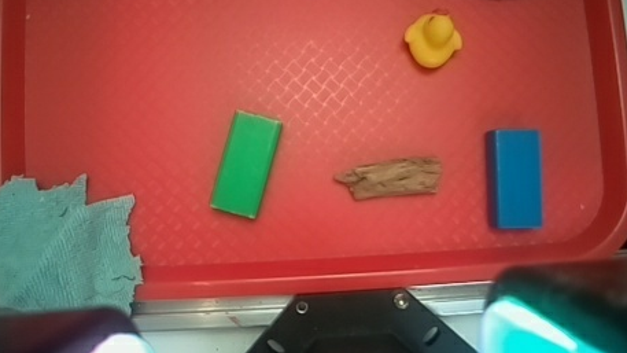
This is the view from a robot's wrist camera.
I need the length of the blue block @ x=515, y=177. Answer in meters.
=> 0.060 meters.
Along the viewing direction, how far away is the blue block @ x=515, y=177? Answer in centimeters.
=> The depth is 27.0 centimeters.
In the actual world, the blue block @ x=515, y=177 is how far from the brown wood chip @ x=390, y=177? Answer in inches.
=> About 3.0 inches apart.
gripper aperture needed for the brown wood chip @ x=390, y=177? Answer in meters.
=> Roughly 0.021 meters.
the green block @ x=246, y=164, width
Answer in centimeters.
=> It's about 2.8 centimeters across.
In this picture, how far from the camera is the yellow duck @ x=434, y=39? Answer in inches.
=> About 10.3 inches from the camera.
